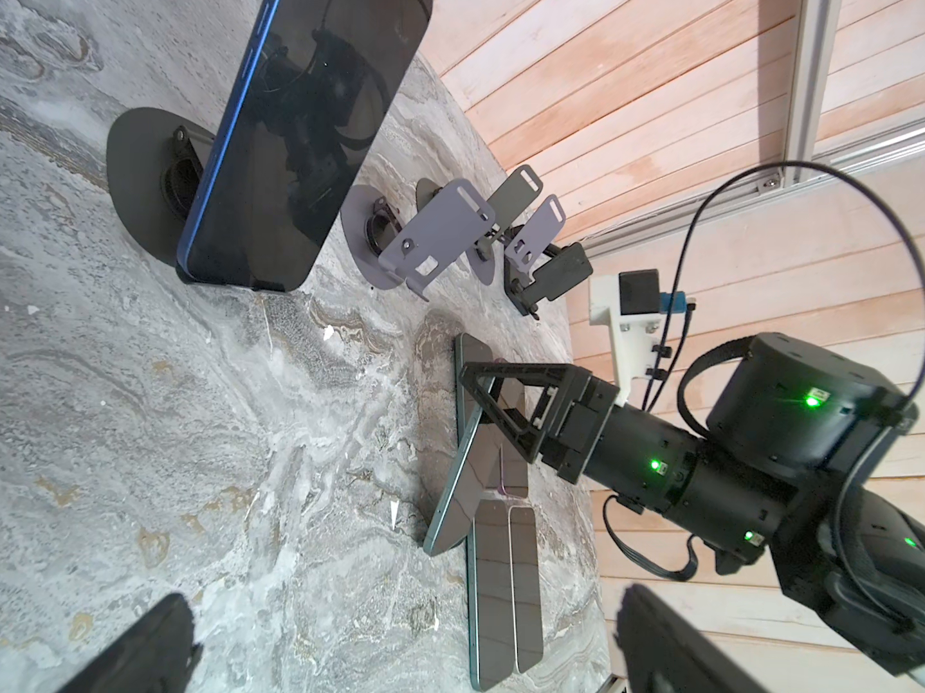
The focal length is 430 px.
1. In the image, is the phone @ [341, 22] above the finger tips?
Yes.
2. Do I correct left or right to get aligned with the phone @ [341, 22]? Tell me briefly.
Left!
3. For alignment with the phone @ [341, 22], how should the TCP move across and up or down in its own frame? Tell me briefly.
It's 0.9 inches left and 4.8 inches up.
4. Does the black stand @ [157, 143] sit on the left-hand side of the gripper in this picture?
Yes
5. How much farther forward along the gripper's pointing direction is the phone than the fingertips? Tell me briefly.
The phone: 5.4 inches.
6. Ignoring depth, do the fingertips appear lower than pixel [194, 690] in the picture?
No.
